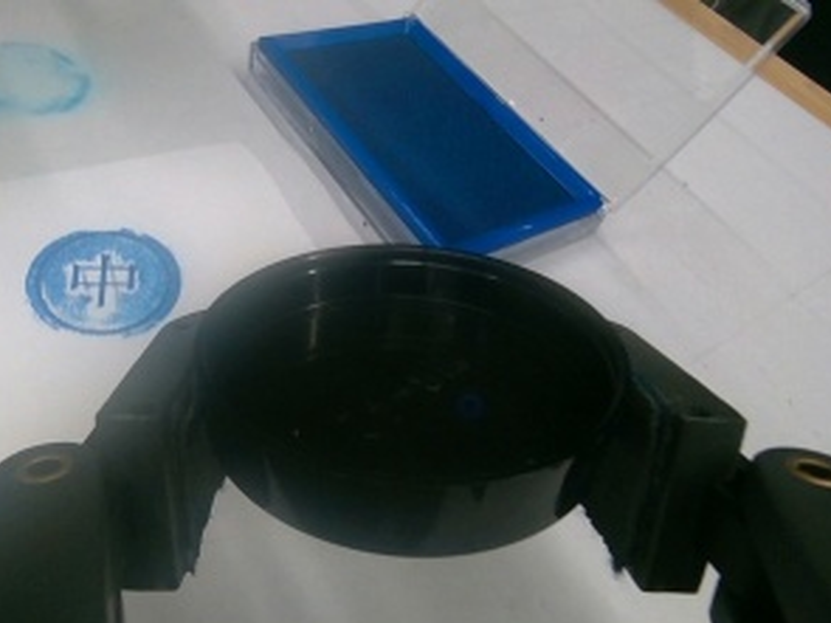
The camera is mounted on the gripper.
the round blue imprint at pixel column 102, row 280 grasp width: 4 centimeters
